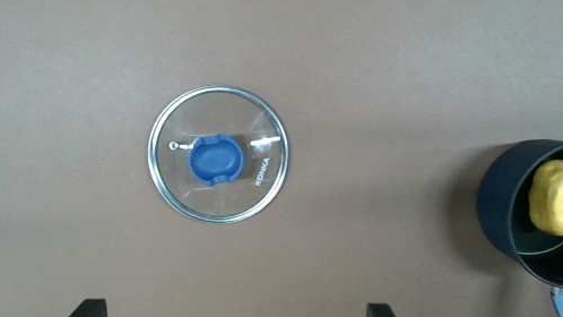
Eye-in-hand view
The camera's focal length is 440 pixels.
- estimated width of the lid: 6.9 in
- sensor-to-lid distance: 19.2 in
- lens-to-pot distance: 19.7 in
